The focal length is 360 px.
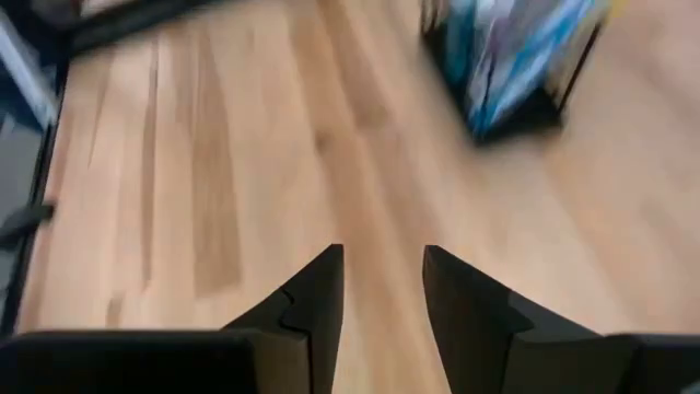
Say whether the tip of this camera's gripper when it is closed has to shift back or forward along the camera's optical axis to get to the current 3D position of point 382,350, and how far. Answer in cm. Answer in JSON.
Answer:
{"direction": "forward", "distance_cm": 14.6}

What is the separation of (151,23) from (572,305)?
1.948 ft

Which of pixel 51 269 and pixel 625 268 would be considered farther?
pixel 51 269

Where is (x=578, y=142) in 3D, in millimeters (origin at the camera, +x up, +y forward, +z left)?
(45, 289, -188)

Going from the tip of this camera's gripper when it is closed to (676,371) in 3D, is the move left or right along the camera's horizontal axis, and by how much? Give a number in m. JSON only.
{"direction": "right", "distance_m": 0.022}

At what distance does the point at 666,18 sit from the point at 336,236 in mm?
359

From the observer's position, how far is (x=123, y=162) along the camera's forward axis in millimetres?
398

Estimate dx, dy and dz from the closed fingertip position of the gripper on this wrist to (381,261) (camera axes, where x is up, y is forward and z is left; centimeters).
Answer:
(-3.2, 17.5, -1.5)

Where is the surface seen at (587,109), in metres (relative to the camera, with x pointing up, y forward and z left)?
(0.075, 0.299, -0.204)

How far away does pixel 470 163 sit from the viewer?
0.993 feet

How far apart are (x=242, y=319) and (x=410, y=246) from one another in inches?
9.12

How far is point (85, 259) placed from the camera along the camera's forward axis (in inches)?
13.77

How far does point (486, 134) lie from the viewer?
11.90 inches

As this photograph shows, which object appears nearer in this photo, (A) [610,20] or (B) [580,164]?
(B) [580,164]

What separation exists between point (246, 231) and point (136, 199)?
0.141 m

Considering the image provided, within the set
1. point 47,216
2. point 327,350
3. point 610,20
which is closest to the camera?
point 327,350

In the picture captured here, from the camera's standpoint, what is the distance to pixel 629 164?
0.272 m

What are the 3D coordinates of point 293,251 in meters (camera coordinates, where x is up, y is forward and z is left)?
(-0.045, 0.305, 0.048)

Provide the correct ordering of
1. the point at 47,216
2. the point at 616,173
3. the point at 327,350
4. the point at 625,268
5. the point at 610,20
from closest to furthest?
the point at 327,350
the point at 625,268
the point at 616,173
the point at 610,20
the point at 47,216

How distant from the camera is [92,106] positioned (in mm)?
456

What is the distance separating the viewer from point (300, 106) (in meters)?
0.374

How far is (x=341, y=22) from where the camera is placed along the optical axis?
0.417 meters

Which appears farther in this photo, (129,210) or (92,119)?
(92,119)

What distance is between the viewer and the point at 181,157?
1.251ft

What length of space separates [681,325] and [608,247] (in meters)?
0.059

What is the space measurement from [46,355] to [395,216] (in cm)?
27.1

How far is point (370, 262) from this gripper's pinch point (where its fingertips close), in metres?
0.179
